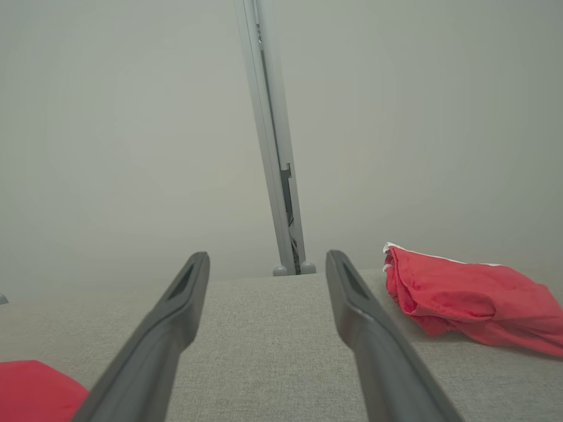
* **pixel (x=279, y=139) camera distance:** 66.9 centimetres.
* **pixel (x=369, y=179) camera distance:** 67.4 centimetres.
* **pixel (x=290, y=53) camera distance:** 61.9 centimetres.
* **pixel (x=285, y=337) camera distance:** 30.1 centimetres.
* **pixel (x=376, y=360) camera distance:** 6.4 centimetres.
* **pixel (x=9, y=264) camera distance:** 78.9 centimetres.
